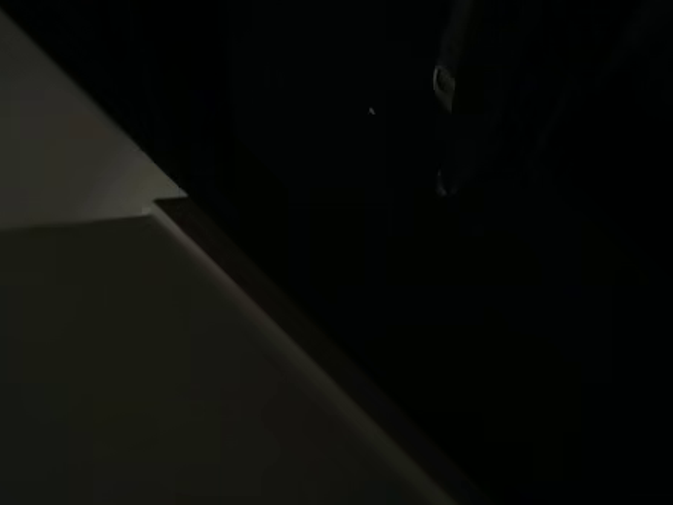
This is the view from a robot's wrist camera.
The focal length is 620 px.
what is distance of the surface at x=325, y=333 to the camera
9.9 centimeters
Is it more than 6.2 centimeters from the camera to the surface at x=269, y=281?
Yep
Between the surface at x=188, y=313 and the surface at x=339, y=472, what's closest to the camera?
The surface at x=339, y=472
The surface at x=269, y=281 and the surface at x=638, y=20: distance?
7.7 centimeters
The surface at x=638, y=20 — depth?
10.9 centimeters
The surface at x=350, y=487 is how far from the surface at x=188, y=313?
4.0 centimeters
